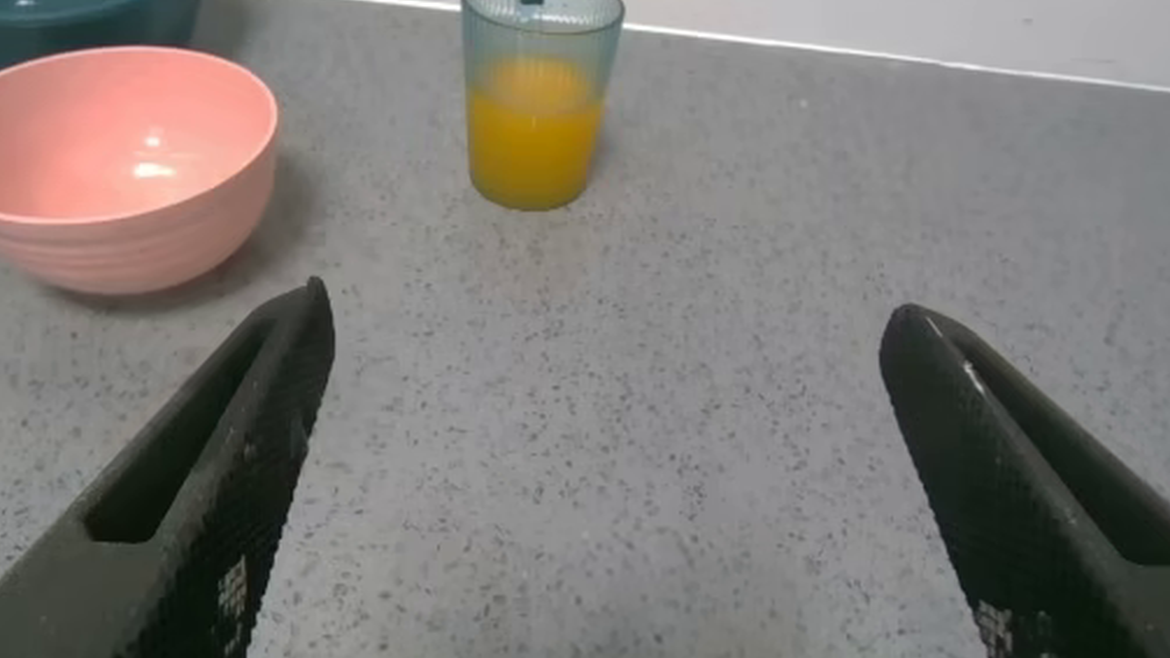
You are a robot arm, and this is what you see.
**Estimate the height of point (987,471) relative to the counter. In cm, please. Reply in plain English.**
Measured up from the counter, point (987,471) is at 18.8 cm.

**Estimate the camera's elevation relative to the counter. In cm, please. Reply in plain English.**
The camera is 26.0 cm above the counter.

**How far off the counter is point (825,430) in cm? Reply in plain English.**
Point (825,430) is 0.0 cm above the counter.

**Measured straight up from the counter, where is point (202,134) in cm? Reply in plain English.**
Relative to the counter, the height of point (202,134) is 3.7 cm.

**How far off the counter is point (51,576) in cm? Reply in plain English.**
Relative to the counter, the height of point (51,576) is 19.1 cm.

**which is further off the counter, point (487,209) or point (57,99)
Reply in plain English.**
The one that's higher is point (57,99).

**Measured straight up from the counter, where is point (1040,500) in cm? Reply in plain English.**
Measured up from the counter, point (1040,500) is at 19.4 cm.

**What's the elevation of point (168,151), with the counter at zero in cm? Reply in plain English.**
Relative to the counter, the height of point (168,151) is 2.6 cm.

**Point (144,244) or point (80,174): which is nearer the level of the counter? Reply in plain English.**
The one that's lower is point (80,174).

